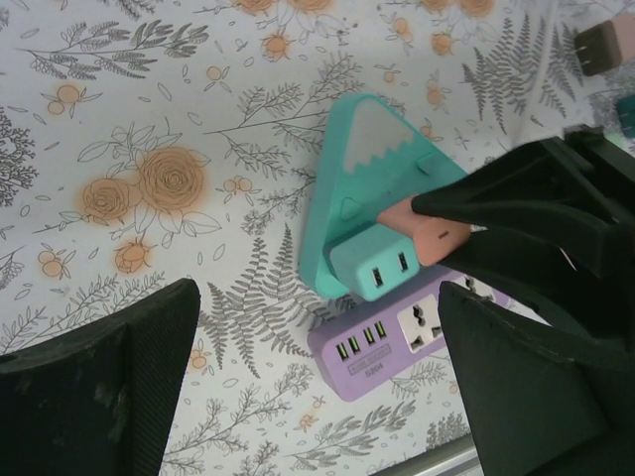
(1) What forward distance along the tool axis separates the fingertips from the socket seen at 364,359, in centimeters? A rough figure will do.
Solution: 3 cm
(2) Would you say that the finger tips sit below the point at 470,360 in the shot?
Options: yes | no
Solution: no
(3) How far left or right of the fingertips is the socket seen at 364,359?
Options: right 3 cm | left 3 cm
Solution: right 3 cm
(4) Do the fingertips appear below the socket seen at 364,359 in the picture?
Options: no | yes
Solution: no
